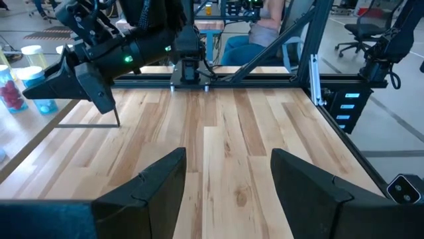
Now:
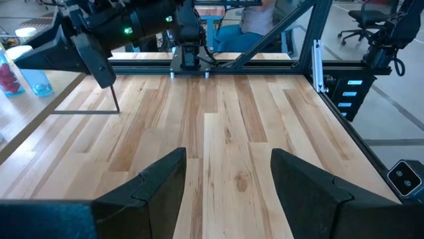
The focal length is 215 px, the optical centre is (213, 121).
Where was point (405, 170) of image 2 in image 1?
[404, 185]
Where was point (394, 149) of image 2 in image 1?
[394, 160]
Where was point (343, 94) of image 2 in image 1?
[341, 107]
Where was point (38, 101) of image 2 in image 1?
[41, 117]
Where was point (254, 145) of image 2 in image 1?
[254, 159]
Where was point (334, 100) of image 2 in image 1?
[332, 113]
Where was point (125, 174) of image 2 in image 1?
hidden
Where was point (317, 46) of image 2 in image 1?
[314, 60]
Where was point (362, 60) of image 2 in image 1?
[358, 74]
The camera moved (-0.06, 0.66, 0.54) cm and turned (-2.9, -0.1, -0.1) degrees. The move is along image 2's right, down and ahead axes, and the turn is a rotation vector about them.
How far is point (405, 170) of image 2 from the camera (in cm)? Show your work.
Match in image 1: (404, 185)
Lens distortion: small
Without the rotation = (404, 185) rotated by (2.9, 0.1, 0.1) degrees = (402, 174)
Disparity in y = 174 - 170 = 4 px, too small to triangulate
Depth by eye: about 32.9 cm
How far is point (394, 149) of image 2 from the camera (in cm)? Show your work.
Match in image 1: (394, 160)
Lens distortion: small
Without the rotation = (394, 160) rotated by (2.9, 0.1, 0.1) degrees = (393, 149)
Disparity in x = 393 - 394 = -1 px, too small to triangulate
Depth by eye: about 160.7 cm
